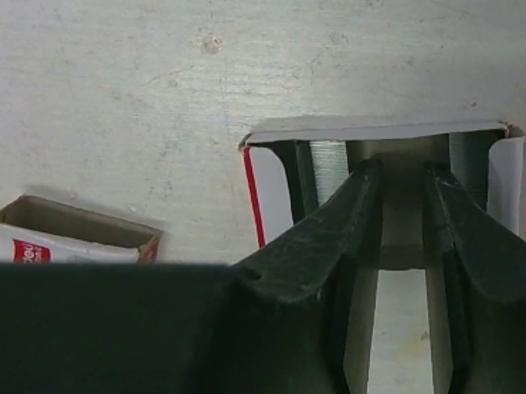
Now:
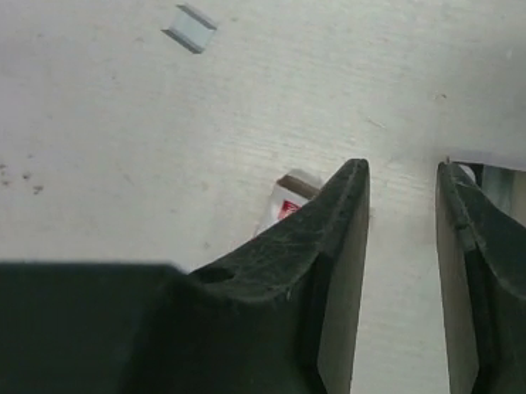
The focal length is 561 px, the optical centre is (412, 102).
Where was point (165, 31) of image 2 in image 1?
out of view
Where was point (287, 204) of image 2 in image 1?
[17, 242]
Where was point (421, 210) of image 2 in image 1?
[231, 213]
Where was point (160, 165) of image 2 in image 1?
out of view
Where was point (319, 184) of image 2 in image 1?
[76, 202]
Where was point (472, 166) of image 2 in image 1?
[285, 141]
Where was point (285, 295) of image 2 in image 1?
on the gripper
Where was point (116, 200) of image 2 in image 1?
out of view
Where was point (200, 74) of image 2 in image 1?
out of view
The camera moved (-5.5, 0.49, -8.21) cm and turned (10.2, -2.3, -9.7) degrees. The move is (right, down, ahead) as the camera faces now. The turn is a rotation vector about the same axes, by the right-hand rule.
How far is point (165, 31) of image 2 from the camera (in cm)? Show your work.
In image 1: out of view, so can't triangulate
Estimated depth ≈ 23.2 cm
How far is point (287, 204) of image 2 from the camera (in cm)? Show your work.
In image 1: (17, 242)
Lens distortion: too large to triangulate
Estimated depth ≈ 22.5 cm
